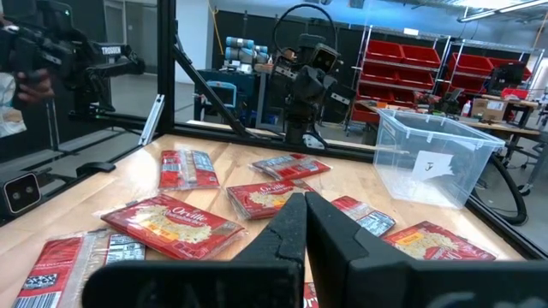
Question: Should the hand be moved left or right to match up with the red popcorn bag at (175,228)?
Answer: left

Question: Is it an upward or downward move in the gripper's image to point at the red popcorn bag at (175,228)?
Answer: down

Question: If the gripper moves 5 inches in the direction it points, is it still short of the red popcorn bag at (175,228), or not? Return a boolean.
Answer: true

